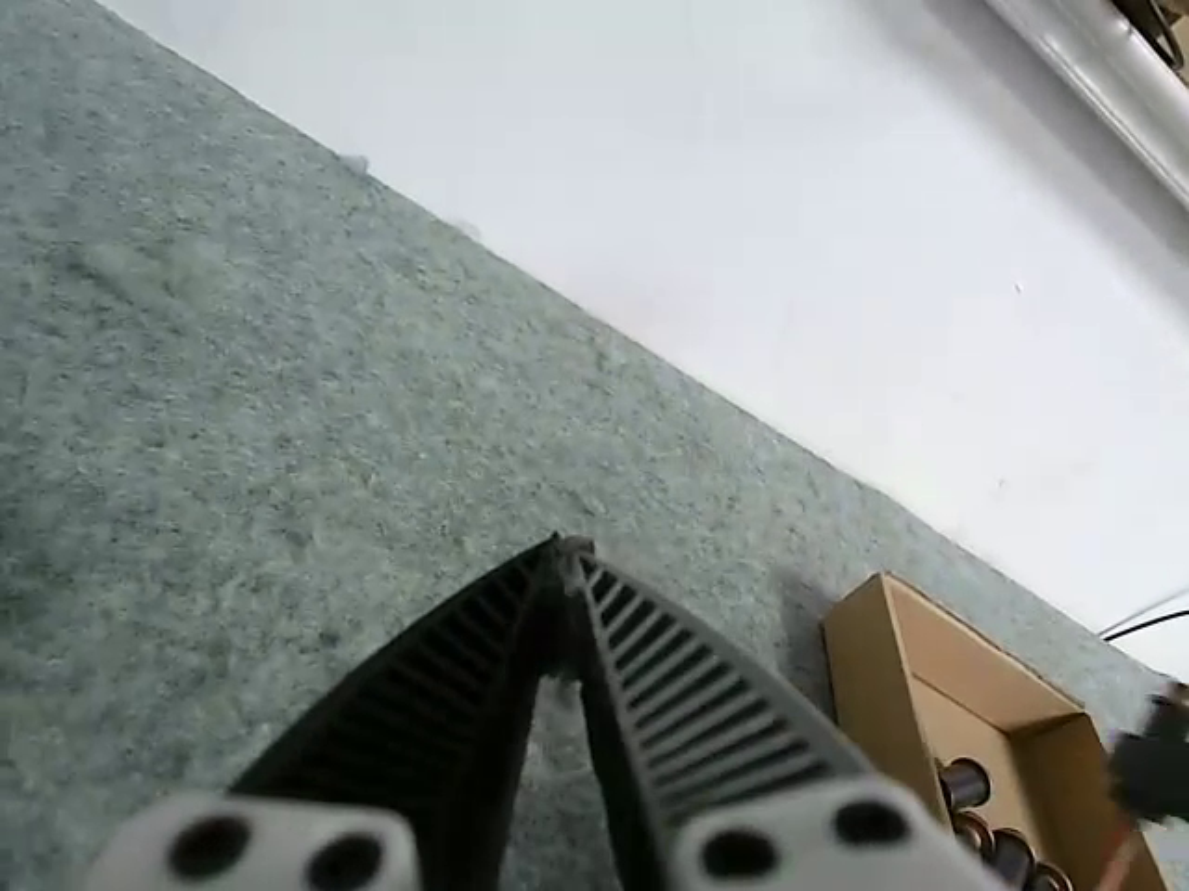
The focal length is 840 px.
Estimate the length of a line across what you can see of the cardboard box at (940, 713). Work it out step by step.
Actual size: about 16.3 cm
Opposite edges: (825, 632), (1113, 836)
Apparent size = sqrt((1113 - 825)^2 + (836 - 632)^2) = 353 px
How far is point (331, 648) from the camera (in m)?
0.236
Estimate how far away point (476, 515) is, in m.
0.309
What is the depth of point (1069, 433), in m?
0.548
